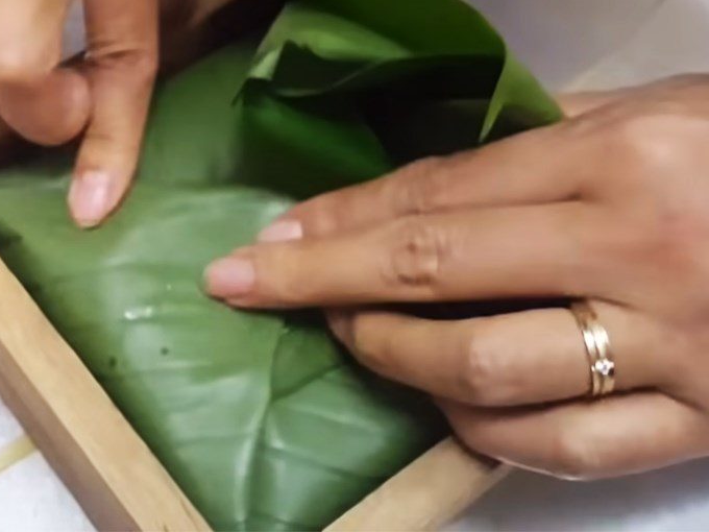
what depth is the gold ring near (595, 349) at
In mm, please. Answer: 370 mm
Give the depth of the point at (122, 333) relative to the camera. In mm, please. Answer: 397 mm
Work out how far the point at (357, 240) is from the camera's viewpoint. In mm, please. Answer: 388 mm
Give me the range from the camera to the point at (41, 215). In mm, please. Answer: 412 mm
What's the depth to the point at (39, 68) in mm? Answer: 395 mm
